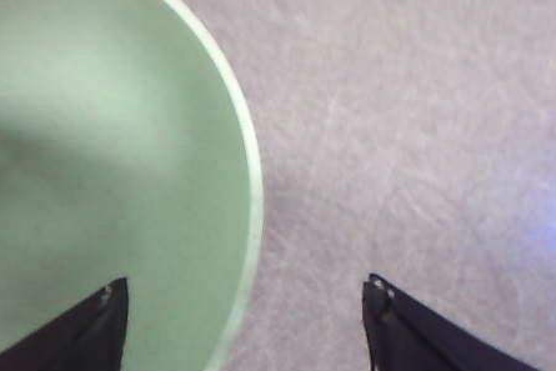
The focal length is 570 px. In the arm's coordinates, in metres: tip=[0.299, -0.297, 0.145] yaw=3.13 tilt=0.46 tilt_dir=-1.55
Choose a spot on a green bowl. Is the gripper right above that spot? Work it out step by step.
Green bowl: at (96, 85)
Where the gripper would land: (253, 294)
Gap right in the image: about -0.062 m
Gap up in the image: about 0.077 m
Image right, in the arm's axes = (cos(yaw), sin(yaw)) = (cos(3.13), sin(3.13)) = (-1.000, 0.012)
Image up, in the arm's axes = (-sin(yaw), cos(yaw)) = (-0.012, -1.000)
Move = gap right * image right + gap up * image up = -0.062 * (-1.000, 0.012) + 0.077 * (-0.012, -1.000) = (0.061, -0.078) m
Goal = tip + move = (0.299, -0.297) + (0.061, -0.078) = (0.360, -0.375) m
Distance to move = sqrt(0.061^2 + (-0.078)^2) = 0.099 m
Lined up (within 0.02 m)? 0.099 >= 0.02, so no
